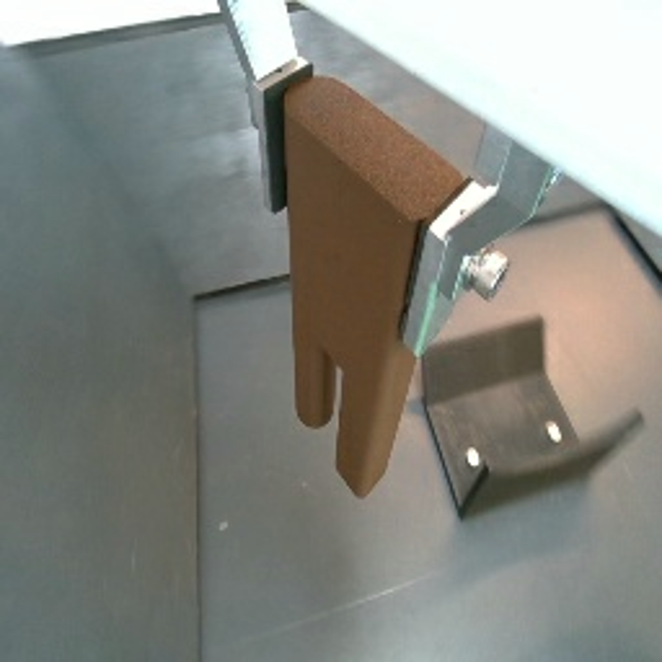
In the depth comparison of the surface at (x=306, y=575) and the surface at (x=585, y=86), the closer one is the surface at (x=585, y=86).
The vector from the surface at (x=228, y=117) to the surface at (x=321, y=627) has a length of 361 mm.
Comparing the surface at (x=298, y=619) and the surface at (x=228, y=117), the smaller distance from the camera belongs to the surface at (x=298, y=619).
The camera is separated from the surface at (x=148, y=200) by 409 mm.
